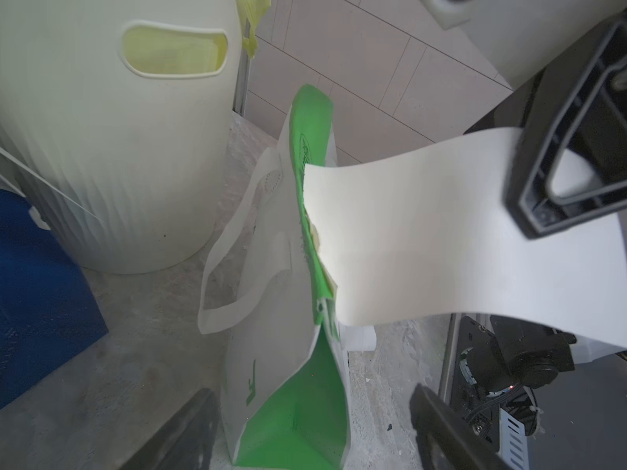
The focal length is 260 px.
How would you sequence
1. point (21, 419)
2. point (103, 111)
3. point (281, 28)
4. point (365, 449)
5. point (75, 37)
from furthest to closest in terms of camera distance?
point (281, 28) → point (365, 449) → point (21, 419) → point (103, 111) → point (75, 37)

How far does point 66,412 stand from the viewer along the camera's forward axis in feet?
0.78

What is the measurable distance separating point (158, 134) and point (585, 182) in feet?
0.94

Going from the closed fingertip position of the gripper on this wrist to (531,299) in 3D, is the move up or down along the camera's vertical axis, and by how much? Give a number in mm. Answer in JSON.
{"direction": "up", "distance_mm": 34}

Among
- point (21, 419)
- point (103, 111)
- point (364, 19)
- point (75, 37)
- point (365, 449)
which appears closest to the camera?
point (75, 37)

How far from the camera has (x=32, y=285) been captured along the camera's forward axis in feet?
0.70

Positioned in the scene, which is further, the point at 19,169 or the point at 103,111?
the point at 19,169

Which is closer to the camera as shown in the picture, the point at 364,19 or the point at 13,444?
the point at 13,444

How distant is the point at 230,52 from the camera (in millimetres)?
249

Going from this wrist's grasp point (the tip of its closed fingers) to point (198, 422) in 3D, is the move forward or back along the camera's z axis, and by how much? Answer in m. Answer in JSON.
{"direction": "back", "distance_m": 0.017}

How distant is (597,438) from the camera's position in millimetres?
400

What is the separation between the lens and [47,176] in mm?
232

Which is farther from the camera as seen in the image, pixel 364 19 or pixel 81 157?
pixel 364 19

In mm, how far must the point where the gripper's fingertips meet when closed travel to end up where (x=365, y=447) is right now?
278

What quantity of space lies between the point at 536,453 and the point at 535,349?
16.6 centimetres

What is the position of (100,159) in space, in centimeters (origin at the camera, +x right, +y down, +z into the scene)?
(-18.0, -5.9, 22.8)

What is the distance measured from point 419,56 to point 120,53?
523mm

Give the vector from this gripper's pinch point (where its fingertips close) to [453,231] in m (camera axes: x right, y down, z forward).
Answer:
(0.050, -0.056, 0.002)

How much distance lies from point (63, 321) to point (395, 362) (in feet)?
1.30

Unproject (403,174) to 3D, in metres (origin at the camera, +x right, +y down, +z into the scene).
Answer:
(0.037, -0.023, 0.108)

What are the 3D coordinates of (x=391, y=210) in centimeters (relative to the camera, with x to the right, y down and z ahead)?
(3.2, -0.9, 10.6)

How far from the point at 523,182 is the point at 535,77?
0.08 meters

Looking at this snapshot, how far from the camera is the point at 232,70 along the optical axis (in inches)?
10.56

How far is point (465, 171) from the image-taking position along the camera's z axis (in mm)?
99

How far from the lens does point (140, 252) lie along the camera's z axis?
32.3 cm

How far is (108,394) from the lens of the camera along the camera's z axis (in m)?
0.26

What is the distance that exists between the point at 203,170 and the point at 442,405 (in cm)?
30.7
